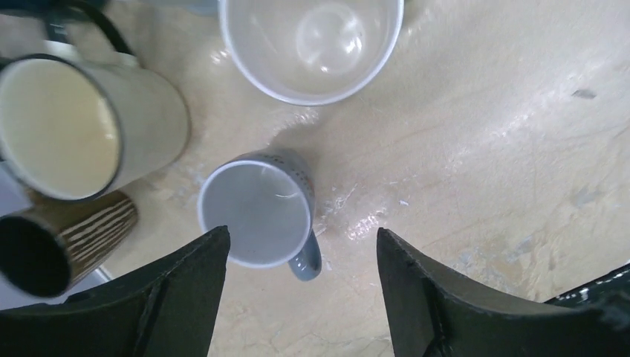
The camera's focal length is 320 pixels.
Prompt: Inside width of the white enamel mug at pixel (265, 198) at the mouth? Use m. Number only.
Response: 0.063

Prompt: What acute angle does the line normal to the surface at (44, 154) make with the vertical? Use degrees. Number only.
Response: 74

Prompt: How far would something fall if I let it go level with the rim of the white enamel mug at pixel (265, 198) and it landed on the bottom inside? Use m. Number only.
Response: 0.088

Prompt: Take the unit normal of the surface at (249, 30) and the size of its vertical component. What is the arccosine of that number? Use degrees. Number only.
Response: 77

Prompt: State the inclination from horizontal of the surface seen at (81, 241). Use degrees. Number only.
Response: 83

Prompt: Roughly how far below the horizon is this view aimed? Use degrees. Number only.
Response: 72

